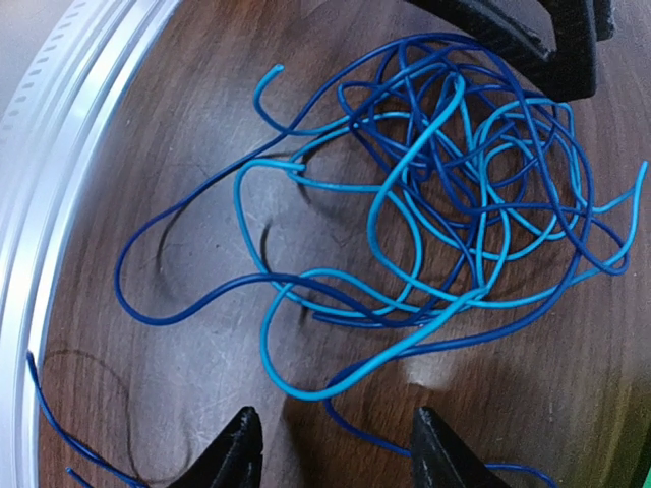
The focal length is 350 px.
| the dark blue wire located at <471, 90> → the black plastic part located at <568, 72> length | 55 millimetres |
